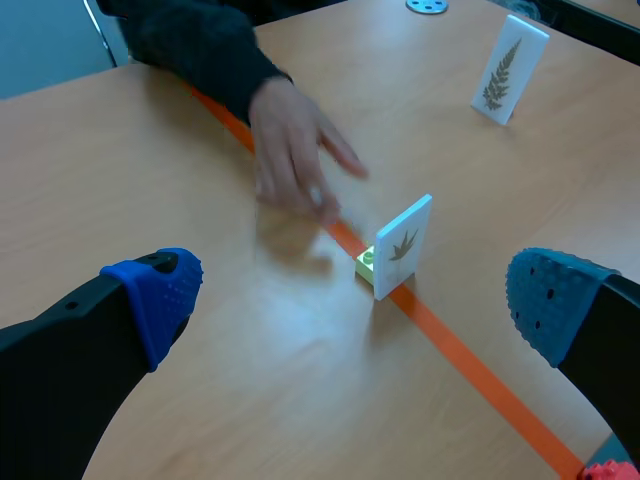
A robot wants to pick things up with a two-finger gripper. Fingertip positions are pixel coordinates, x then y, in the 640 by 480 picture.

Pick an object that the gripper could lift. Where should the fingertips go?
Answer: [[373, 221], [431, 258]]

